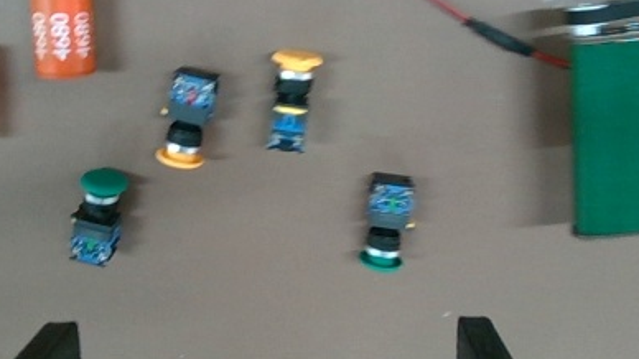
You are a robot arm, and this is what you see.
Operator: Is the pixel column number of the green cap at (104, 183) lower than that of the image's centre column?
Robot: yes
Operator: Splitting the image down the middle, would the left piece hold more or less of the green cap at (104, 183) than the right piece?
Robot: more
